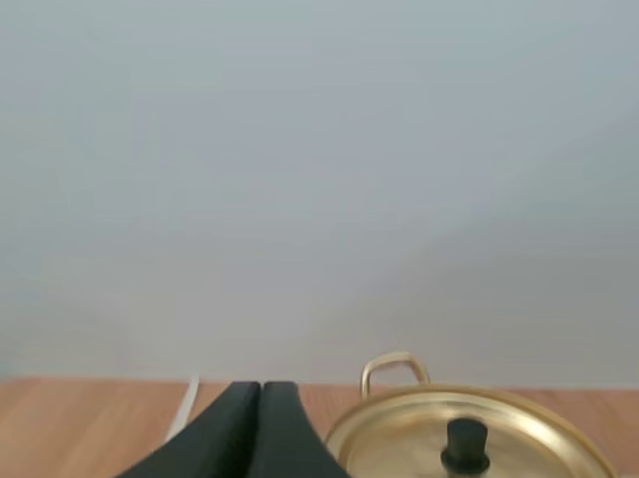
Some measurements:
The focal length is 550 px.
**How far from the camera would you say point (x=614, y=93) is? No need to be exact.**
17 in

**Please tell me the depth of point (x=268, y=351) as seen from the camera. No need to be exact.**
20 in

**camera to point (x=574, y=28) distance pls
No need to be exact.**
16 in

